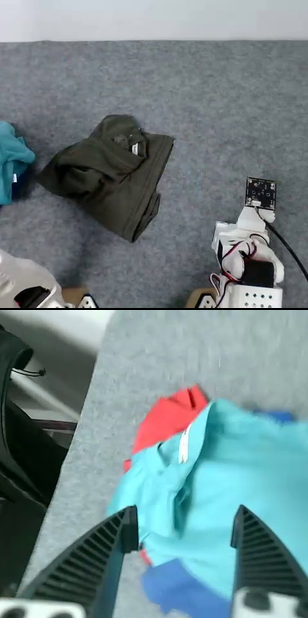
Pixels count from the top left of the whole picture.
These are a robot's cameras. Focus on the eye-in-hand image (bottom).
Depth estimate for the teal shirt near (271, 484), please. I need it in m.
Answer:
0.228
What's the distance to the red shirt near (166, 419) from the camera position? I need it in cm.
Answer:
36.1
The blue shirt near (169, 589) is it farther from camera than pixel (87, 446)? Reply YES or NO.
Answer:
NO.
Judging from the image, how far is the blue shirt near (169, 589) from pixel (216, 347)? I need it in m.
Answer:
0.309
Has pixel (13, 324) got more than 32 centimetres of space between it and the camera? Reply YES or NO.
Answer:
YES.
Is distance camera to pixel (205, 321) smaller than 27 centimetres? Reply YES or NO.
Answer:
NO.
